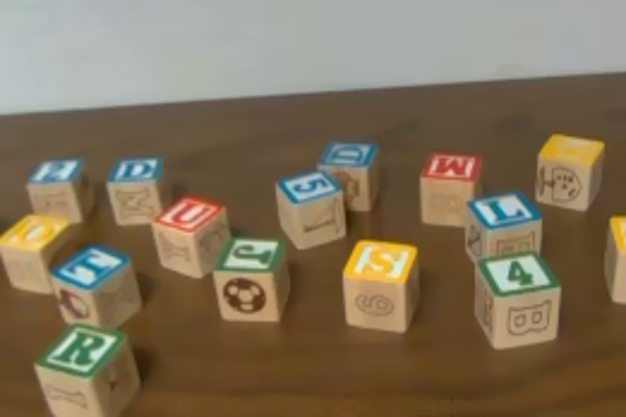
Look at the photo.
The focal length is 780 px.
Prompt: Which vertical direction in the image is the cube near (382, 262) from the block near (85, 370)? Answer up or down.
Response: up

Prompt: With the cube near (382, 262) as reference, answer right or left: where is the block near (85, 370) in the image?
Response: left

Prompt: if the fingers only open to 1 inch, is the block near (85, 370) narrow enough for them? Answer yes or no.
Response: no

Prompt: Is the cube near (382, 262) narrow enough relative to a 0.8 inches gripper opening? Answer yes or no.
Response: no

